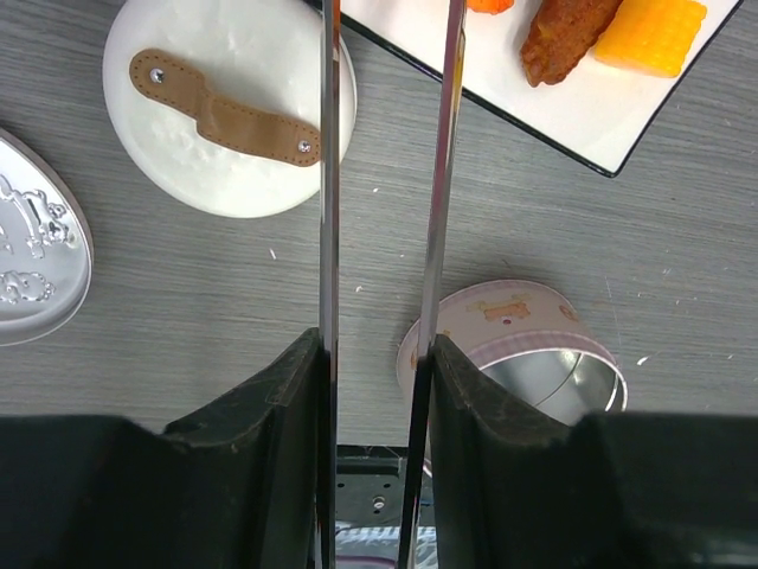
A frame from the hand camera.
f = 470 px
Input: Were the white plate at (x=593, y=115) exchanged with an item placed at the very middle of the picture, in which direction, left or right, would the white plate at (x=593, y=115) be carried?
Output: left
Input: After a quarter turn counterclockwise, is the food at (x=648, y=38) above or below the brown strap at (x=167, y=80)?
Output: above
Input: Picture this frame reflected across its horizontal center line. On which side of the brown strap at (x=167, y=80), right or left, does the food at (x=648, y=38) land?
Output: right
